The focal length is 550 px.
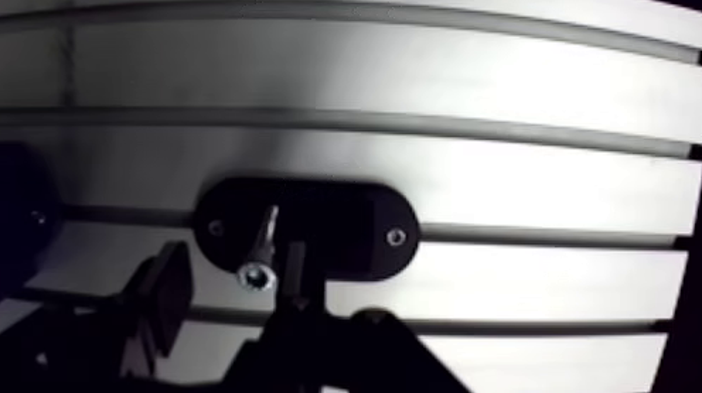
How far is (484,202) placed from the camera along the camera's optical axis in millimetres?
250

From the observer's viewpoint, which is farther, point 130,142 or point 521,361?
point 521,361

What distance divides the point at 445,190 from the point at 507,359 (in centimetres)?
10.0

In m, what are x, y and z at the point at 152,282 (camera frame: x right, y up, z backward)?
(-0.055, -0.024, -0.143)

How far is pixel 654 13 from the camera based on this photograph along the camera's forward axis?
228 mm

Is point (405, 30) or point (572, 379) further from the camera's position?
point (572, 379)

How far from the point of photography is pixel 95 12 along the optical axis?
0.236 meters

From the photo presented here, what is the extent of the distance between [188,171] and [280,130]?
4.8cm

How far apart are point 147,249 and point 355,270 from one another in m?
0.105

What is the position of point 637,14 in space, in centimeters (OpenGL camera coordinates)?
(14.1, 9.0, -22.9)

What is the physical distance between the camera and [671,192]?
0.249 meters

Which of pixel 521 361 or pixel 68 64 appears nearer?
pixel 68 64

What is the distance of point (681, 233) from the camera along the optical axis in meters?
0.253

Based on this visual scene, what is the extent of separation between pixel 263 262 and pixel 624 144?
0.186m

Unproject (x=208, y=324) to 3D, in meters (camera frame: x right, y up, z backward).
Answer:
(-0.073, -0.066, -0.266)

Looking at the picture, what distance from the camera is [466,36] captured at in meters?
0.233

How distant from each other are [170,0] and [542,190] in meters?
0.196

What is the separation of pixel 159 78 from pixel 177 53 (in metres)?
0.015

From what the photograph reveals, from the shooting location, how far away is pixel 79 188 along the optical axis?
250mm

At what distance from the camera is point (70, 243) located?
10.12 inches

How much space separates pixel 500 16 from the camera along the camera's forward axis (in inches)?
9.33
